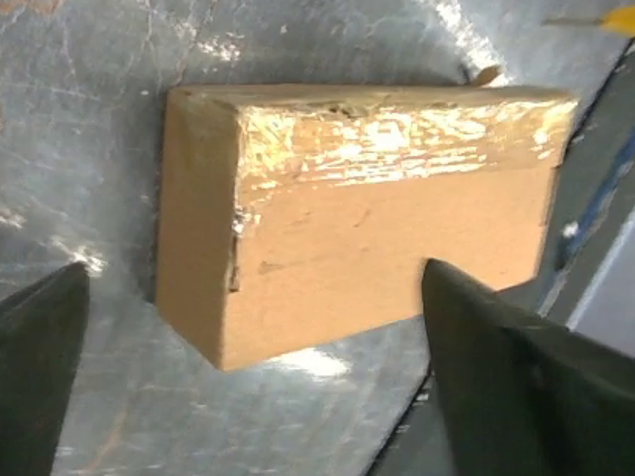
Q1. depth of the spot at pixel <382, 167>
Give it in cm. Digits only.
A1. 22.5

Q2. Camera-wise, the spot at pixel <566, 377> or the spot at pixel <416, 91>, which is closer?
A2. spot at pixel <566, 377>

Q3. Which object, the spot at pixel <512, 269> or the spot at pixel <175, 10>, has more distance to the camera?
A3. spot at pixel <512, 269>

Q4. I'd like the distance from the camera to the spot at pixel <122, 105>. Give it in cm. Digits only.
A4. 20.6

